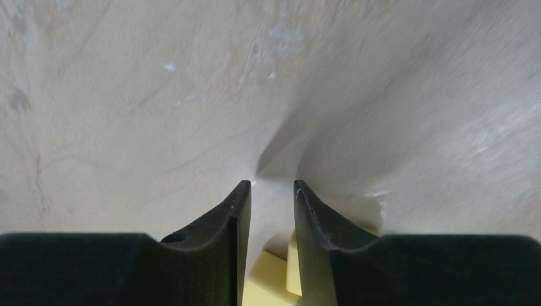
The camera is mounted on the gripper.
Depth-wise, the spot at (166, 174) exceeds the spot at (347, 143) by forty-six millimetres.
In the real scene, the spot at (69, 85) and the yellow plug seen at (268, 287) are separated by one hundred seventy-seven millimetres, point to point.
Looking through the camera, the yellow plug seen at (268, 287) is about one hundred fifty-nine millimetres away.
The distance from the camera to the spot at (69, 85) is one hundred seventy-five millimetres.
The nearer to the camera, of the spot at (212, 55) and the spot at (175, 171), is the spot at (212, 55).
The spot at (190, 167) is at a depth of one hundred seventy-one millimetres.
From where the picture was taken, the spot at (136, 78) is about one hundred fifty-seven millimetres away.
The 3D distance between the spot at (166, 174) and the spot at (347, 143) comes to one hundred sixteen millimetres.
